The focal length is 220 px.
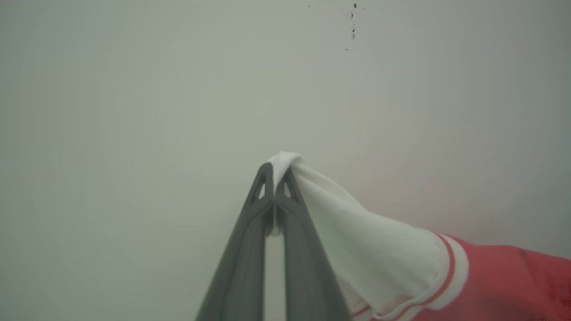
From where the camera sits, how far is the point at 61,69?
9.39 inches

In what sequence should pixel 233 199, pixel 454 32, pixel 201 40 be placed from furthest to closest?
pixel 454 32, pixel 233 199, pixel 201 40

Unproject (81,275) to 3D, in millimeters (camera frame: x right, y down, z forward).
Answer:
(-279, 168, 287)

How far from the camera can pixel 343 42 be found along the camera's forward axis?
12.31 inches

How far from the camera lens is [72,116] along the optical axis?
24.7 cm

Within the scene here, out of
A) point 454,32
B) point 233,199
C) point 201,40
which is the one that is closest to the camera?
point 201,40

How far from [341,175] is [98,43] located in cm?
32.2

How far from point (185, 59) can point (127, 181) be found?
16.3 cm

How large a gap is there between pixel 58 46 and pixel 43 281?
31.9cm

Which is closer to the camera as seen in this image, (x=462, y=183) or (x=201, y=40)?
(x=201, y=40)

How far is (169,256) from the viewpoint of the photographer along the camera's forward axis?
0.941 feet

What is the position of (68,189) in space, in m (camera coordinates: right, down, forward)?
(-0.268, 0.044, 0.262)

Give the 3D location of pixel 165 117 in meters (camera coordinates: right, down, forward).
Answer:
(-0.138, -0.042, 0.253)

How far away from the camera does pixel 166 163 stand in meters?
0.26

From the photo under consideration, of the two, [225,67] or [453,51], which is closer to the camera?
[225,67]

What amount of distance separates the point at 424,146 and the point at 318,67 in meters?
0.17

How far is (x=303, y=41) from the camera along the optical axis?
29.5 cm

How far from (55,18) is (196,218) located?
0.933 feet

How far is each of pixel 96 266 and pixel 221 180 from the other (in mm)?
214

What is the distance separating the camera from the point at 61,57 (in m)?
0.24

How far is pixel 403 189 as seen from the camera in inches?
11.27

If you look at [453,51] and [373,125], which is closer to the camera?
[373,125]

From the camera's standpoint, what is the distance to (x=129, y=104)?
248 millimetres
